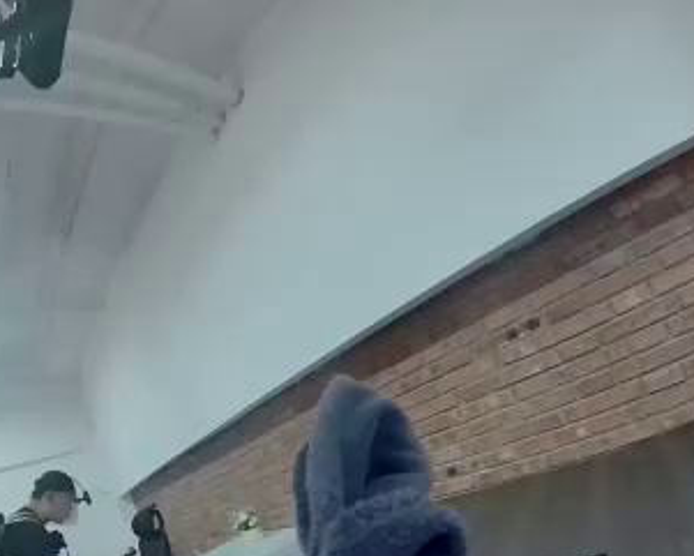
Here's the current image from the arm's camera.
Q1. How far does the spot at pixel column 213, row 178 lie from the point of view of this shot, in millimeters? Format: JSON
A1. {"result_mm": 1844}

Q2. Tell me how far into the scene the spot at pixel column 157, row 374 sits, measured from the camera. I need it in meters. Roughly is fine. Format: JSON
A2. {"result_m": 2.17}

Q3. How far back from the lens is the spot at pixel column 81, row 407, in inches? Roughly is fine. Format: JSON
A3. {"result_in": 139}

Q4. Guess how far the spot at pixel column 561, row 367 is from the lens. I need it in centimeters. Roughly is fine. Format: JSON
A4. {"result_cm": 90}

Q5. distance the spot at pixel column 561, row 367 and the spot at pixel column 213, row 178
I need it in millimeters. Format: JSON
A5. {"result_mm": 1797}

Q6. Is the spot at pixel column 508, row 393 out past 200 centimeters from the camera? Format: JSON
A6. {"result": false}

